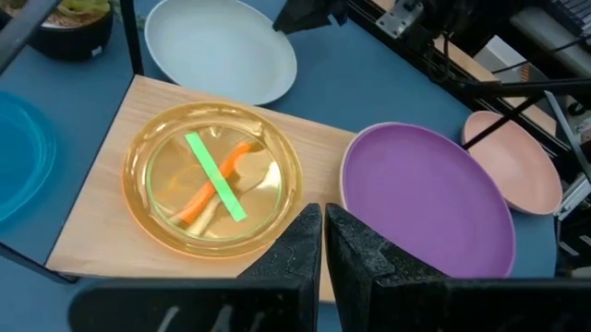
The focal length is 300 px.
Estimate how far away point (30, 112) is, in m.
0.294
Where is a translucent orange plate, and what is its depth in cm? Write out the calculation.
Position in the image: (208, 146)
Endpoints: (123, 179), (301, 179)
Apparent span = 301 - 123 = 178 px
Physical span ≈ 16.0 cm
Distance from the camera = focal length × physical span / apparent span = 300 × 16.0 / 178 = 27.0 cm
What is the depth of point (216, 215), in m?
0.265
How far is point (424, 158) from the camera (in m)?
0.355
